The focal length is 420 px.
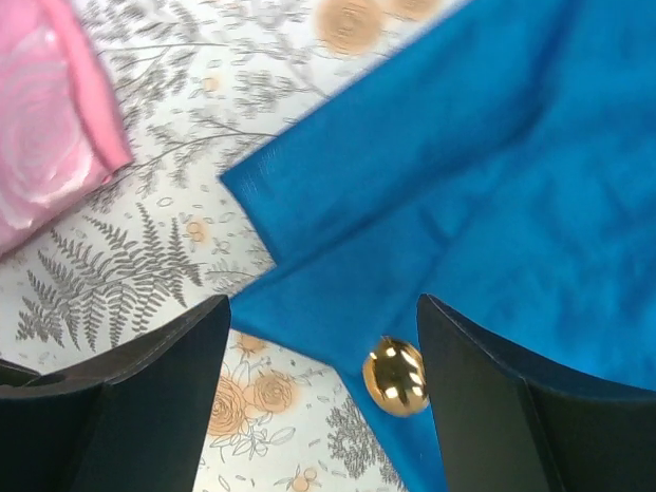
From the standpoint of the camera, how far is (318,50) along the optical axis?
0.26m

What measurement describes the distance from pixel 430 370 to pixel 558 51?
0.20 m

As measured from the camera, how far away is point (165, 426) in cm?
9.2

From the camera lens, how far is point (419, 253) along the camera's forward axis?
252 millimetres

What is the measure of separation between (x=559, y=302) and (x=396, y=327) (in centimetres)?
9.6

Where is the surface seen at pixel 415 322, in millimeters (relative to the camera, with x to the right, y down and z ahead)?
(54, 47, 255)

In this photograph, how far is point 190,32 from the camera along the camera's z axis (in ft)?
0.87

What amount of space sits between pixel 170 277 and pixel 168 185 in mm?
62

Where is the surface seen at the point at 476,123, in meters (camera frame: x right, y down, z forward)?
(0.087, -0.072, 0.242)

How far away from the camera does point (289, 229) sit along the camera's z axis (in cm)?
25.2

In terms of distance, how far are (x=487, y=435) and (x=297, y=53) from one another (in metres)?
0.24

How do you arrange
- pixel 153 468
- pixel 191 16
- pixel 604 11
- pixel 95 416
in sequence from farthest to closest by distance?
pixel 191 16 → pixel 604 11 → pixel 153 468 → pixel 95 416

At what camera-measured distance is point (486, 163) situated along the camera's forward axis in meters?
0.24

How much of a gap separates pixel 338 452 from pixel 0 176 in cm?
29.3

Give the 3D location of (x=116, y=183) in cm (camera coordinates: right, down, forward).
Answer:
(-14.5, -4.3, 28.3)

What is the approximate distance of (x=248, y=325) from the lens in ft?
0.83

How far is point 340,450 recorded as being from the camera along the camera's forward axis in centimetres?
27.5

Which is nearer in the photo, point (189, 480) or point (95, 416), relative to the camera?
point (95, 416)

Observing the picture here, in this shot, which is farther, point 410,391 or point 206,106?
point 206,106

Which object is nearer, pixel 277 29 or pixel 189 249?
pixel 277 29

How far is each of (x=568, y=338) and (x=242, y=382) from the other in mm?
208

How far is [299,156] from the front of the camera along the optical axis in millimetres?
256

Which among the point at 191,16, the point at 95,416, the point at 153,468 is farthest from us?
the point at 191,16
